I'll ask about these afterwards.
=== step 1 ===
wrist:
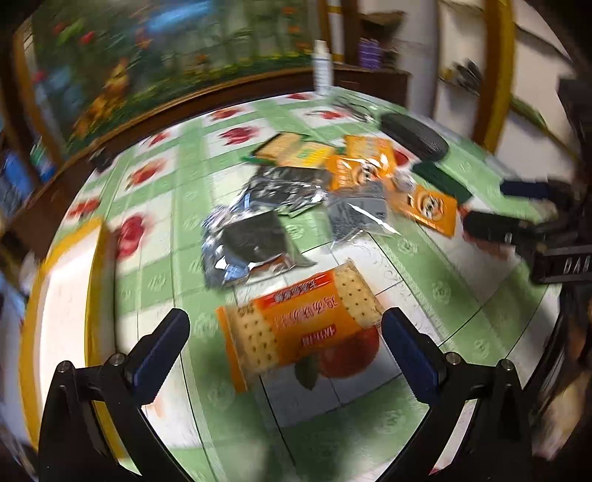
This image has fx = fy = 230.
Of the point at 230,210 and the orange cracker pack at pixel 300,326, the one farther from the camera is the point at 230,210.
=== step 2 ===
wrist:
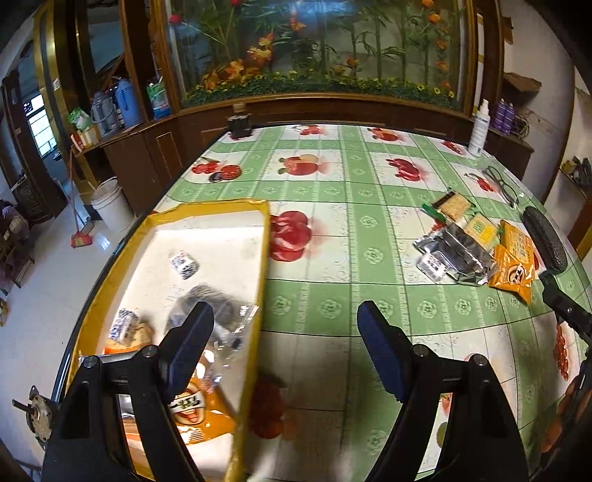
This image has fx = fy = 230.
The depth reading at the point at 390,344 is 75 mm.
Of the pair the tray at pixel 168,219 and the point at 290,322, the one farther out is the tray at pixel 168,219.
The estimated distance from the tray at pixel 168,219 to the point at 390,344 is 304 mm.
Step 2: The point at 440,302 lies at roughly 194 mm from the camera.
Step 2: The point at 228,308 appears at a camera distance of 169 mm.
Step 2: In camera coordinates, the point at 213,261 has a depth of 259 mm.
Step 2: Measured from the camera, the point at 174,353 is 70 mm away.
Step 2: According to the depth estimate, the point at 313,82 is 1027 mm from the camera.
